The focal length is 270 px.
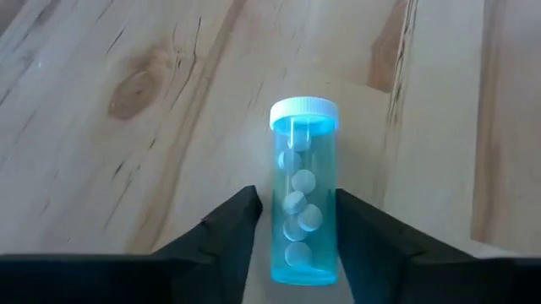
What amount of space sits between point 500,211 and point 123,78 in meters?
0.159

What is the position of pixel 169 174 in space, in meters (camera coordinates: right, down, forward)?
(-0.038, 0.007, 0.101)

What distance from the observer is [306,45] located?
120 mm

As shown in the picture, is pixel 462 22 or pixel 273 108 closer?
pixel 273 108

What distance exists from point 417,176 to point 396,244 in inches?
2.14

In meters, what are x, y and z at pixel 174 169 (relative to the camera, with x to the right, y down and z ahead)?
(-0.036, 0.006, 0.102)

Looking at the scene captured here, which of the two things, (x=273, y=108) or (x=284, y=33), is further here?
(x=284, y=33)

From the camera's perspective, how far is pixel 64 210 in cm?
9.5

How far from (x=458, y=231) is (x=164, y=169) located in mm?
114

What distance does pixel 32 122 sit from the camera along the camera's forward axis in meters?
0.102

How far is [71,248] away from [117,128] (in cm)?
4.4

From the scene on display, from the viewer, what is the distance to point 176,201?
99 mm

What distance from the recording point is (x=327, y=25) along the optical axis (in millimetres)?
123

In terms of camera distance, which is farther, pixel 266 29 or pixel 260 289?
pixel 266 29

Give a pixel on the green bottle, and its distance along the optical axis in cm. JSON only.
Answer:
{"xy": [302, 194], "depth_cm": 8.4}

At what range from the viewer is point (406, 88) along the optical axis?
0.118m

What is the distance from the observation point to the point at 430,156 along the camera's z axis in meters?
0.111

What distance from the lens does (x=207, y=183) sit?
0.332ft
